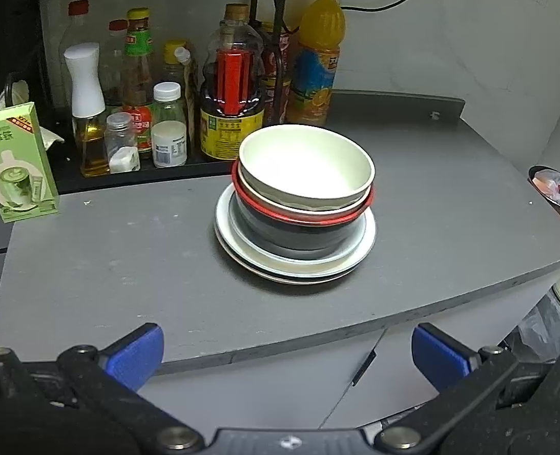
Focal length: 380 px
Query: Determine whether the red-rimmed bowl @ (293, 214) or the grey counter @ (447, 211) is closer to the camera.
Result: In this photo, of the red-rimmed bowl @ (293, 214) and the grey counter @ (447, 211), the one closer to the camera is the red-rimmed bowl.
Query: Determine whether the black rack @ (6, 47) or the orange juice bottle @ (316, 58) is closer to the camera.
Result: In this photo, of the black rack @ (6, 47) and the orange juice bottle @ (316, 58), the one closer to the camera is the black rack.
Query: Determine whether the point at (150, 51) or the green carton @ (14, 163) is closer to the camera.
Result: In this photo, of the point at (150, 51) and the green carton @ (14, 163), the one closer to the camera is the green carton @ (14, 163).
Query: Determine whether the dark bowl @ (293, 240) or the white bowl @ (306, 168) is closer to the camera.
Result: In this photo, of the dark bowl @ (293, 240) and the white bowl @ (306, 168), the one closer to the camera is the dark bowl.
